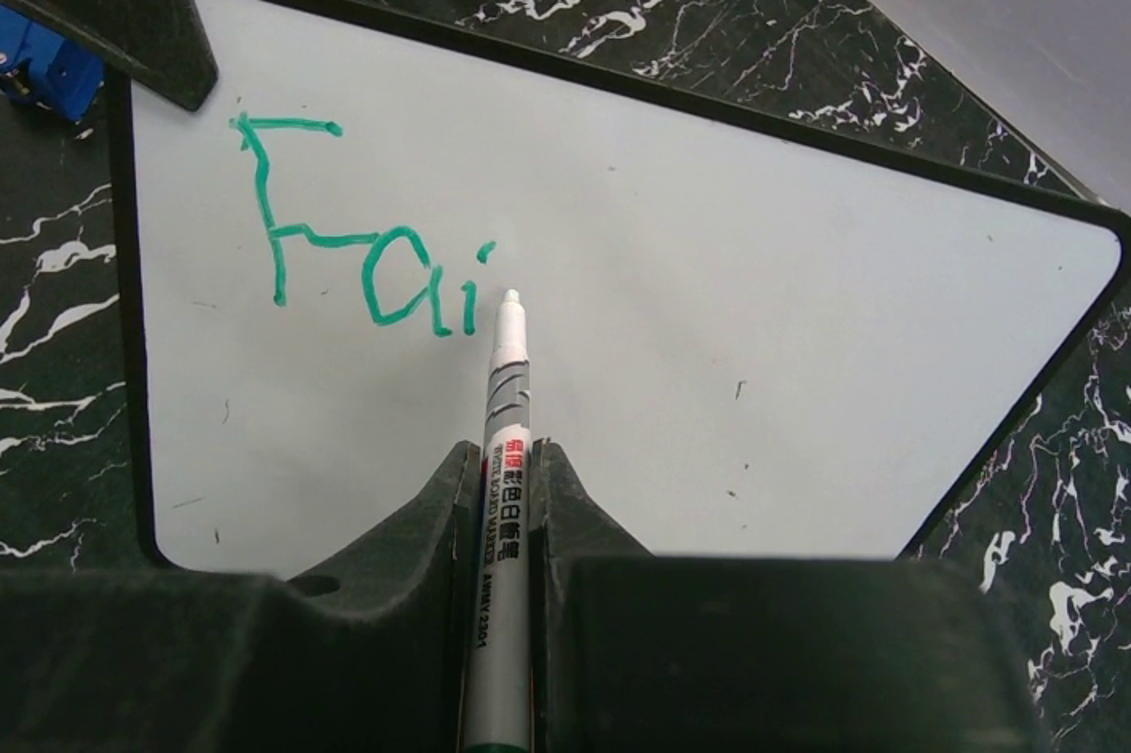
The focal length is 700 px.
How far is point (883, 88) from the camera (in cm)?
48.6
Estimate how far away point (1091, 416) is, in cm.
44.7
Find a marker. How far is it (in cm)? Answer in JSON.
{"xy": [498, 713], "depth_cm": 9.7}
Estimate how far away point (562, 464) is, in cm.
13.2
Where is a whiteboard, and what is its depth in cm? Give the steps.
Pixel: (808, 306)
Edge pixels: (125, 264), (994, 432)
Apparent span = √((994 − 125)² + (432 − 264)²) = 885 px
Real span ≈ 29.1 cm
Distance from the camera = focal length × real span / apparent span = 700 × 29.1 / 885 = 23.0 cm
